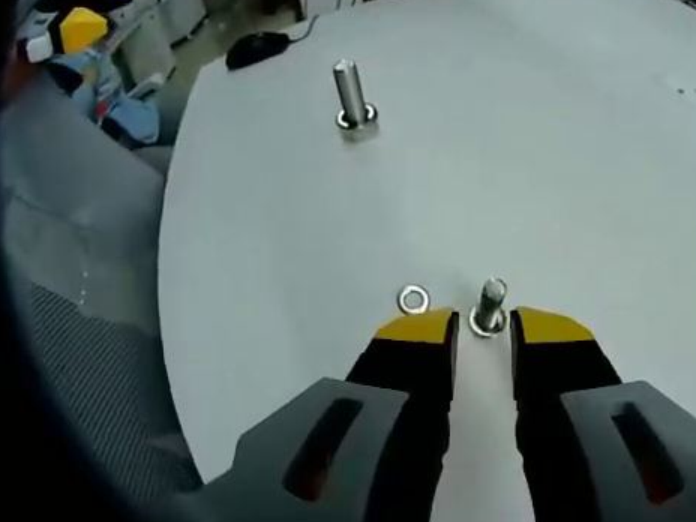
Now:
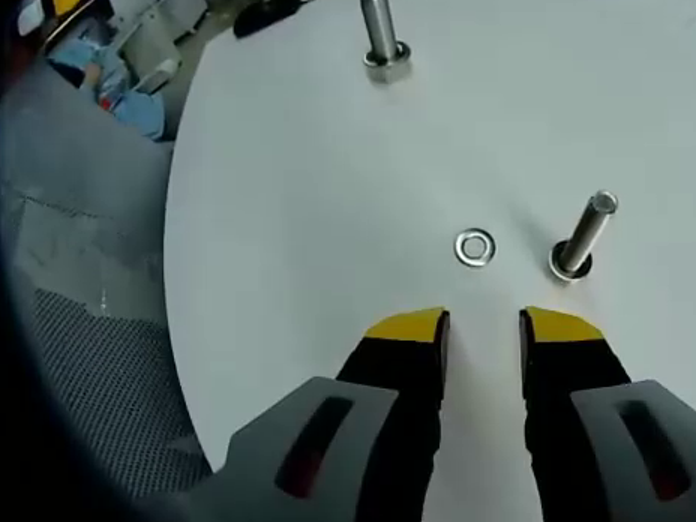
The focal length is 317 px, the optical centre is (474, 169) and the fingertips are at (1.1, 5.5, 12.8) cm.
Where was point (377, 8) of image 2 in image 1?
[348, 77]
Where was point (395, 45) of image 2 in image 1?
[364, 111]
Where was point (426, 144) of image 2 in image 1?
[383, 206]
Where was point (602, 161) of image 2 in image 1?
[554, 222]
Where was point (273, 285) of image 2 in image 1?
[255, 313]
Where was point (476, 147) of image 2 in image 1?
[425, 212]
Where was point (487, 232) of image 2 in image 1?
[425, 289]
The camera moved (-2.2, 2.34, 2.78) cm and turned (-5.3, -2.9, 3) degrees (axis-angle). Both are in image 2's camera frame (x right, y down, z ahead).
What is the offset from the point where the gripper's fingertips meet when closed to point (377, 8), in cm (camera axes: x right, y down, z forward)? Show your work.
Same point in image 1: (348, 77)
Lens distortion: too large to triangulate
Depth by eye ≈ 18.6 cm
Right of the camera ≈ -6.5 cm
Down from the camera ≈ -10.9 cm
From the fingertips = (right, down, depth) − fingertips = (-6.5, -10.9, 18.6) − (1.1, 5.5, 12.8) = (-7.6, -16.4, 5.8) cm
Between the fingers? no
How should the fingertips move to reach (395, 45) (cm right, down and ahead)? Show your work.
Same point in image 1: (364, 111)
Lens distortion: too large to triangulate
Depth by eye ≈ 21.6 cm
Right of the camera ≈ -5.8 cm
Down from the camera ≈ -9.2 cm
From the fingertips = (right, down, depth) − fingertips = (-5.8, -9.2, 21.6) − (1.1, 5.5, 12.8) = (-6.9, -14.7, 8.8) cm
Between the fingers? no
